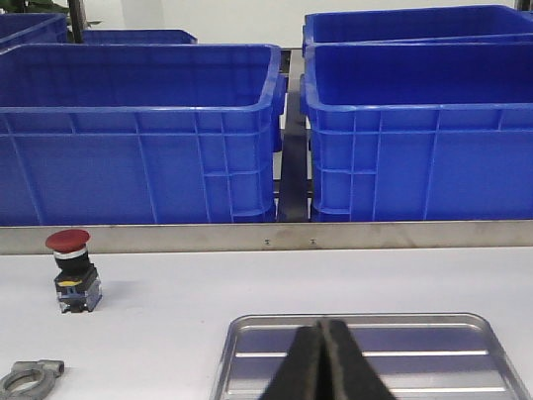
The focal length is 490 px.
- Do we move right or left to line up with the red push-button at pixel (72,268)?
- Left.
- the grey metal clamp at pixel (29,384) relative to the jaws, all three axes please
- Left: 9.0 in / down: 7.2 in / forward: 8.7 in.
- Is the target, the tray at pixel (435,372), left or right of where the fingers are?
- Right.
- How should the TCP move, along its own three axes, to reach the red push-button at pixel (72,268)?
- Left: 9.3 in / down: 5.2 in / forward: 12.9 in.
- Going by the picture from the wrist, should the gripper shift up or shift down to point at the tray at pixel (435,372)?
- Down.
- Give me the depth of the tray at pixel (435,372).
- Approximately 15.7 in.
